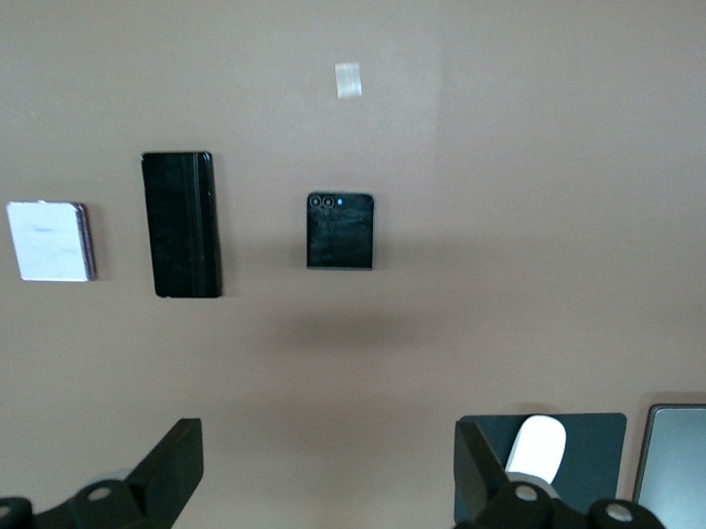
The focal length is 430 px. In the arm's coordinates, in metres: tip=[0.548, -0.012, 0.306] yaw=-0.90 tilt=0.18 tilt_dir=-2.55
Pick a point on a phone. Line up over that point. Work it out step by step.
Phone: at (180, 190)
Spot straight below the gripper: (350, 250)
Offset right in the image ≈ -0.176 m
Offset up in the image ≈ 0.067 m
Image right, in the arm's axes = (cos(yaw), sin(yaw)) = (cos(-0.90), sin(-0.90)) = (0.622, -0.783)
Image up, in the arm's axes = (-sin(yaw), cos(yaw)) = (0.783, 0.622)
Move = offset right × image right + offset up × image up = -0.176 × (0.622, -0.783) + 0.067 × (0.783, 0.622) = (-0.057, 0.179) m
Goal = tip + move = (0.548, -0.012) + (-0.057, 0.179) = (0.491, 0.167) m
Distance to move = √((-0.057)² + 0.179²) = 0.188 m
Lined up to begin with (within 0.02 m)? 0.188 ≥ 0.02, so no
